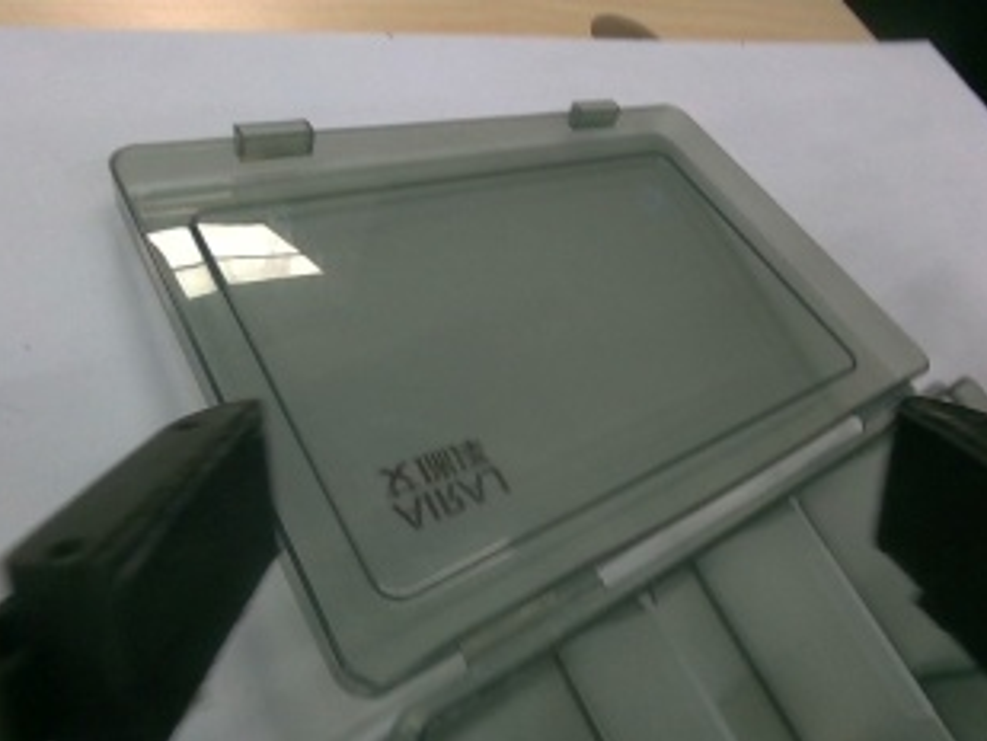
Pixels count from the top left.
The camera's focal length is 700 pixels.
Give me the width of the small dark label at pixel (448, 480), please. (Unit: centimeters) Probably around 1.5 centimeters.
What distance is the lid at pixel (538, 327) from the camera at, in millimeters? 201 millimeters from the camera.
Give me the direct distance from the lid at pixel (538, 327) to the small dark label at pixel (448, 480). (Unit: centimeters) I'd say 5.7 centimeters.
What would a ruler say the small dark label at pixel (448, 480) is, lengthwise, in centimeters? It's about 2.7 centimeters long.
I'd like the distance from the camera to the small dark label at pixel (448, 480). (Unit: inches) Approximately 6.5 inches.
